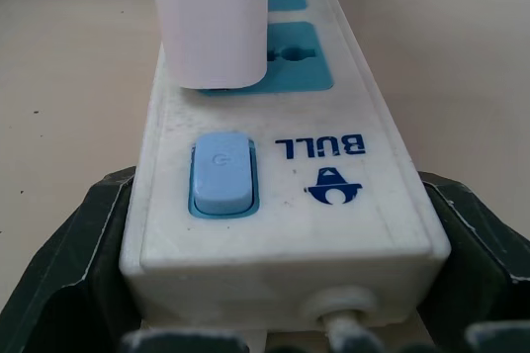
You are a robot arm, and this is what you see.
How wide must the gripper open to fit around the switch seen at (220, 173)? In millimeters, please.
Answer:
12 mm.
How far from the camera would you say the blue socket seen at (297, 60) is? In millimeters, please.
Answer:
106 mm.
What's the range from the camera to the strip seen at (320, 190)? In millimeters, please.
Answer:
71 mm.
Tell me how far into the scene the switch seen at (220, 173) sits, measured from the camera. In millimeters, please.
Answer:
71 mm.
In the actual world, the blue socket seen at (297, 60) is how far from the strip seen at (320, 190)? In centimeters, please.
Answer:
4.7 cm.
